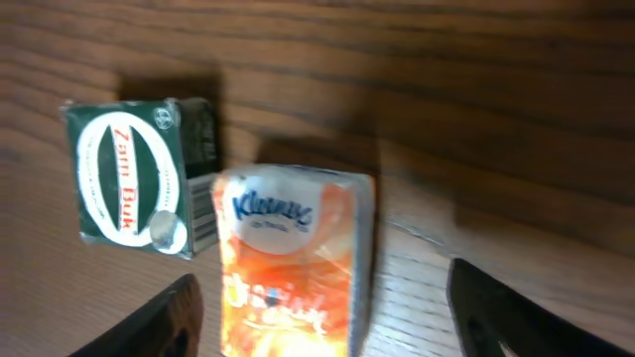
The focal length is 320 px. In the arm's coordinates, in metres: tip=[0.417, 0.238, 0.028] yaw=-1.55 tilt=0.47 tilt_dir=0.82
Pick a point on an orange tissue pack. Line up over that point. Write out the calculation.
Orange tissue pack: pixel (297, 259)
Going straight down, the gripper lands at: (321, 285)
Offset right in the picture ≈ -0.008 m
Offset up in the picture ≈ 0.007 m
Picture right, in the arm's axes = (cos(yaw), sin(yaw)) = (cos(-1.55), sin(-1.55)) = (0.021, -1.000)
Picture up, in the arm's axes = (-sin(yaw), cos(yaw)) = (1.000, 0.021)
Move = offset right * picture right + offset up * picture up = -0.008 * (0.021, -1.000) + 0.007 * (1.000, 0.021) = (0.007, 0.008) m
Target = tip + move = (0.417, 0.238) + (0.007, 0.008) = (0.424, 0.246) m
Distance to move = sqrt(0.007^2 + 0.008^2) = 0.011 m
Lined up before moving (within 0.02 m)? 0.011 < 0.02, so yes
